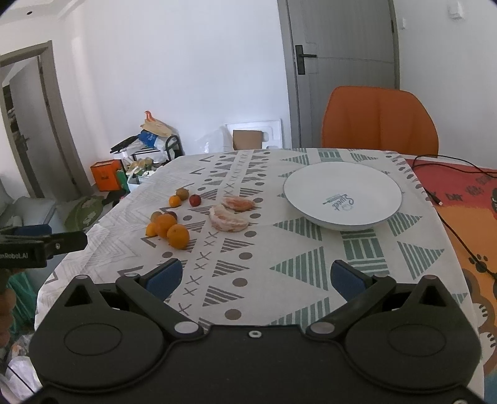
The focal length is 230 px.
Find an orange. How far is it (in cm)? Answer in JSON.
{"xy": [178, 235], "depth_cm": 34.0}
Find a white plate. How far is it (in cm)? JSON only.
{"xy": [339, 195], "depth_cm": 41.3}
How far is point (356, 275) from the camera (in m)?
0.097
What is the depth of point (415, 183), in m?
0.394
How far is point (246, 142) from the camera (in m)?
1.867
